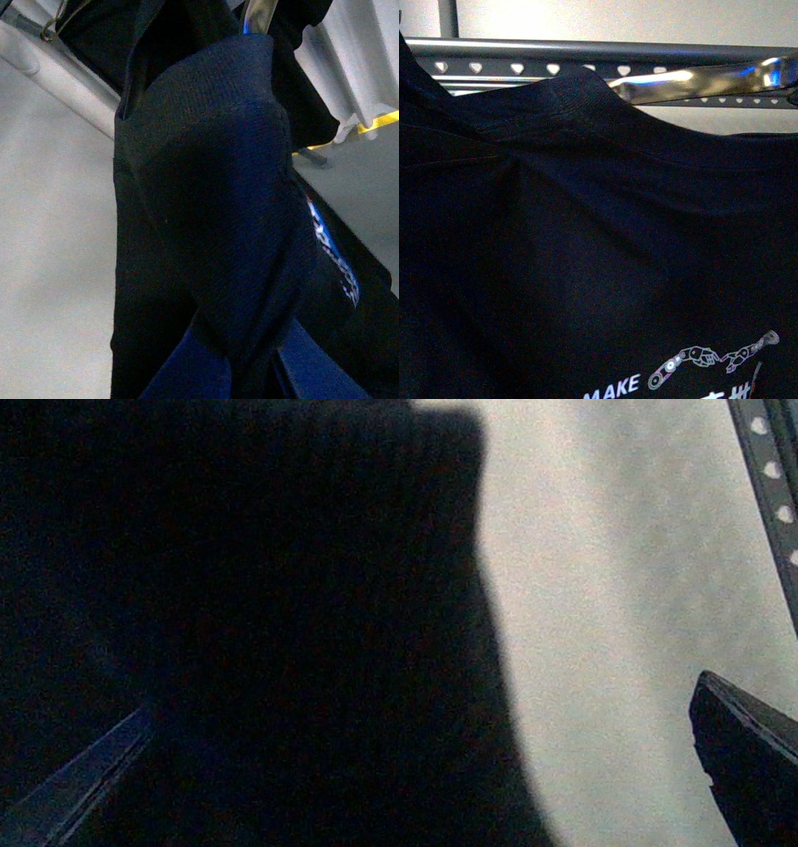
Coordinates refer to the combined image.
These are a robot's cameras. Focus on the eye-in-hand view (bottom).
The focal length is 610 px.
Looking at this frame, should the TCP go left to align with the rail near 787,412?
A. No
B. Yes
A

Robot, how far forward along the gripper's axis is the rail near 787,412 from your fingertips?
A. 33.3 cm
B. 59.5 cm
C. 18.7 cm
C

